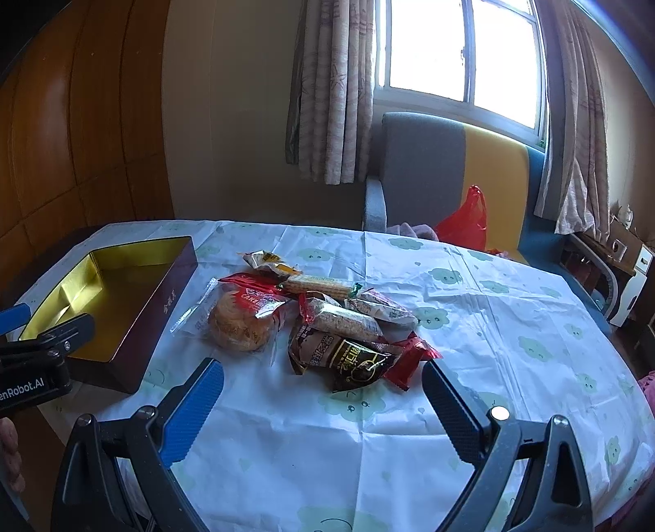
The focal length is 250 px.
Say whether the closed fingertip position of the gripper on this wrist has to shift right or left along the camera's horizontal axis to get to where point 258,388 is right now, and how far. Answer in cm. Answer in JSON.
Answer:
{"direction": "left", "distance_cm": 6.4}

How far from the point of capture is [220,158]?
54.08 inches

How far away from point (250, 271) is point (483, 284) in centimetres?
41.3

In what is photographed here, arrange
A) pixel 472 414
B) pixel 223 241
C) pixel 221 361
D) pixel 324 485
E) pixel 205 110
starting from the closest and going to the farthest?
pixel 472 414
pixel 324 485
pixel 221 361
pixel 223 241
pixel 205 110

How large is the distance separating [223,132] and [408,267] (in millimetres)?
1470

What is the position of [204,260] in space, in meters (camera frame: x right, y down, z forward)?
(-0.216, -0.047, 0.424)

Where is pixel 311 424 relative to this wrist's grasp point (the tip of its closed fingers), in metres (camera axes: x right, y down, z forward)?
(-0.010, 0.087, 0.071)

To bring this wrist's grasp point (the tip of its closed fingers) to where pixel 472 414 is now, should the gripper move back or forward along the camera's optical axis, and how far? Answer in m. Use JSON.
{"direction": "back", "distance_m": 0.066}

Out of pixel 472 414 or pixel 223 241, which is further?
pixel 223 241

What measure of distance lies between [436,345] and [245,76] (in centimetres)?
162.1

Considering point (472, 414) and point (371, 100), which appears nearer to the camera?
point (472, 414)

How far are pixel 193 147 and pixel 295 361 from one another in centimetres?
171.7

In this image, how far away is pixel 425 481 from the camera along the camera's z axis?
0.493 ft

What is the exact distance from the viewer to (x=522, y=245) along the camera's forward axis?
95.1 cm

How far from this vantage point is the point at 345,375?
0.23 m

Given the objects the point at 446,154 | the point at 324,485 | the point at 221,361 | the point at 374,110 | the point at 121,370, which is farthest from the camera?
the point at 374,110

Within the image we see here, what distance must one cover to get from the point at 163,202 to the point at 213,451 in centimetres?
189.9

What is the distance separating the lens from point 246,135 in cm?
126.6

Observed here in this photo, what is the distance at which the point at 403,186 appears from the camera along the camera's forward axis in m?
1.00

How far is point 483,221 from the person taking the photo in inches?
25.66

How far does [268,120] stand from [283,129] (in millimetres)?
113

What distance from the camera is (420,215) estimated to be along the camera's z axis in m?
1.04

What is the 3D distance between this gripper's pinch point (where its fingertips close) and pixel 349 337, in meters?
0.13

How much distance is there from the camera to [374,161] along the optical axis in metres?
1.12

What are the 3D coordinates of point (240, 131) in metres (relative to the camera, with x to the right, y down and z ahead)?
(-0.495, -0.935, 1.254)

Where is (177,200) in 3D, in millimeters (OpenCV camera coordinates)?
(-1097, -648, 1602)
